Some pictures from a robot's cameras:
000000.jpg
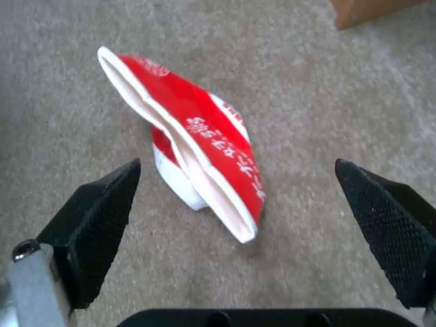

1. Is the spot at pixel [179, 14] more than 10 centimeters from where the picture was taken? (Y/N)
Y
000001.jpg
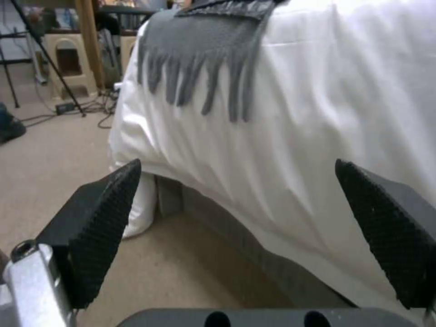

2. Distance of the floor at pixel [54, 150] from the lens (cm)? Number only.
122.1
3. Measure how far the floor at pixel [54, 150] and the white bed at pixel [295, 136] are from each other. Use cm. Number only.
137.9
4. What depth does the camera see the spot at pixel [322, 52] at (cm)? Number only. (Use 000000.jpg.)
30.2
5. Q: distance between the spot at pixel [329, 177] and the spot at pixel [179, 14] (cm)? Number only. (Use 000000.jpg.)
24.5
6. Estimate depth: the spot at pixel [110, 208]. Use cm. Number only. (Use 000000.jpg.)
8.6
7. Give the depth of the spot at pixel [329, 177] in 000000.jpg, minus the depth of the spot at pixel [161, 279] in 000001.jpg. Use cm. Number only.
-38.9
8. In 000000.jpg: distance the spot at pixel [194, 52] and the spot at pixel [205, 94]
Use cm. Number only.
7.2
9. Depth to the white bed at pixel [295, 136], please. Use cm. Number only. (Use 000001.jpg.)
28.1
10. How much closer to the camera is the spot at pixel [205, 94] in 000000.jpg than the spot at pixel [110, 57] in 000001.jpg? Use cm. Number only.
198.7
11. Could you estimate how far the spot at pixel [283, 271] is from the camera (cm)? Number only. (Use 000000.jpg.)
22.0
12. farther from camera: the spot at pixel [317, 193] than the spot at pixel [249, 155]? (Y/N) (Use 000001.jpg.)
N
